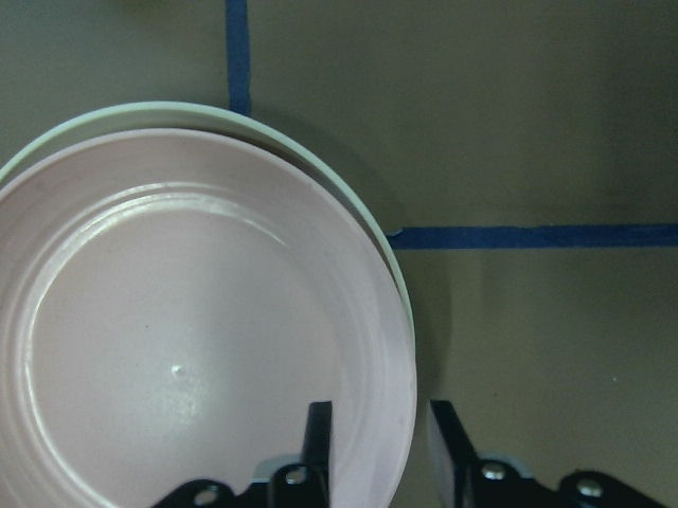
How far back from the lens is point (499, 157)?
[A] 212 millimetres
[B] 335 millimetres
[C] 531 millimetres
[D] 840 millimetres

A

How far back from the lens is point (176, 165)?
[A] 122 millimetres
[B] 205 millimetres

B

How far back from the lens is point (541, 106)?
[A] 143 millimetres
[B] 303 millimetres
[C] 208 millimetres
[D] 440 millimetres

C

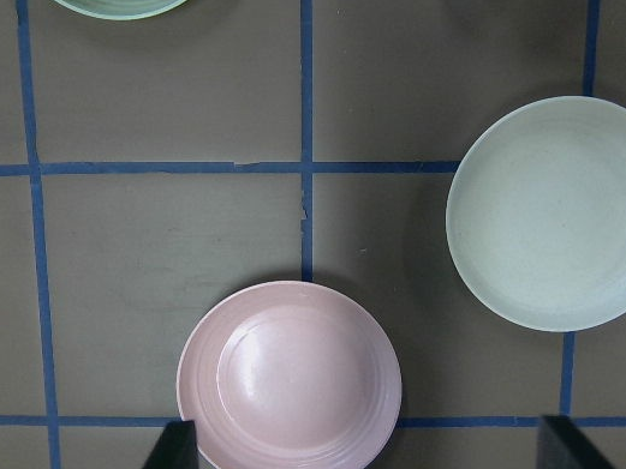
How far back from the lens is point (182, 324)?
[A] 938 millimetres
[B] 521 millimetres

B

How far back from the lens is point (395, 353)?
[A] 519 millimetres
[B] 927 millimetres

A

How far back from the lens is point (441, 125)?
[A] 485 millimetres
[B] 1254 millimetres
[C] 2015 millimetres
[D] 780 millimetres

A

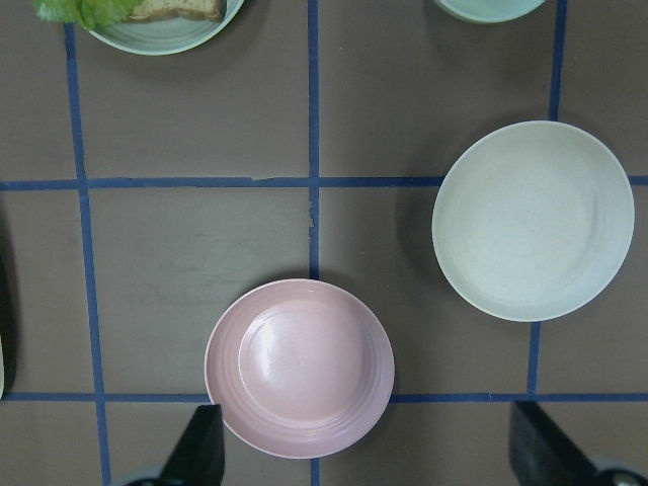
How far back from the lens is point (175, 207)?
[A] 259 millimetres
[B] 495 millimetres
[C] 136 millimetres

B

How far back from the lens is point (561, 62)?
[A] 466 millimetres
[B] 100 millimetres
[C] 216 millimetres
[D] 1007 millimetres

A

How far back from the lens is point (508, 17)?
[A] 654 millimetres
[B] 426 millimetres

B

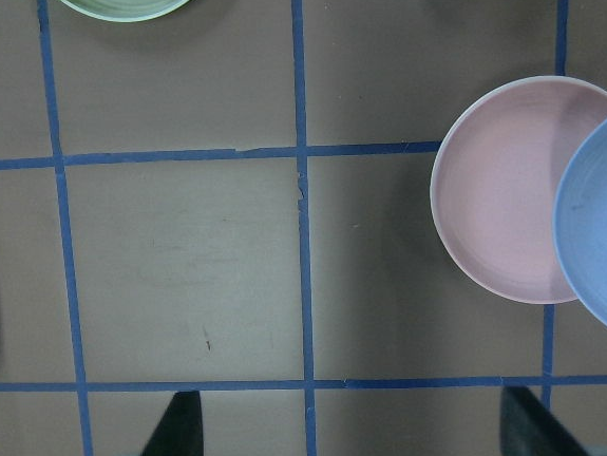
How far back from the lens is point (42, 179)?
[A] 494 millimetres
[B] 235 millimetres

A

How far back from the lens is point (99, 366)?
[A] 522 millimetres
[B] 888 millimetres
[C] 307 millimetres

A

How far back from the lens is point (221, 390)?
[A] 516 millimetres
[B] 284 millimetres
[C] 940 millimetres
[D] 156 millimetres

A

